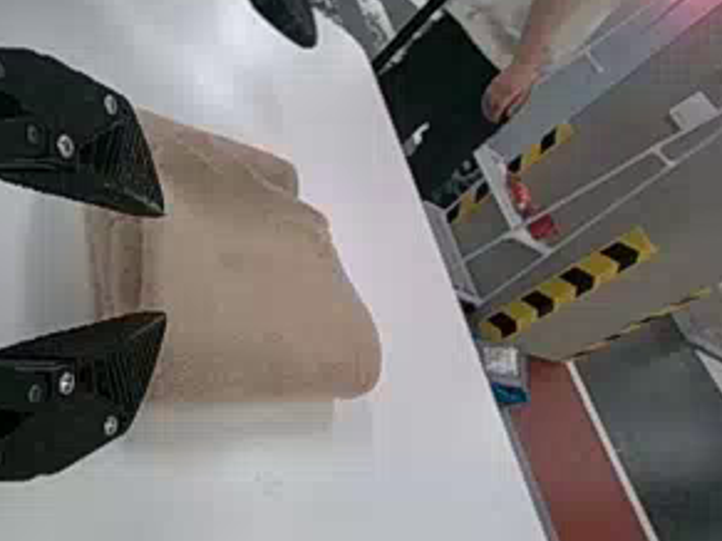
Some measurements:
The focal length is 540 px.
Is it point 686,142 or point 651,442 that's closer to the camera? Point 686,142.
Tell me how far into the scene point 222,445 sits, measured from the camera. 0.315 metres.
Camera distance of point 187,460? 0.295 metres.
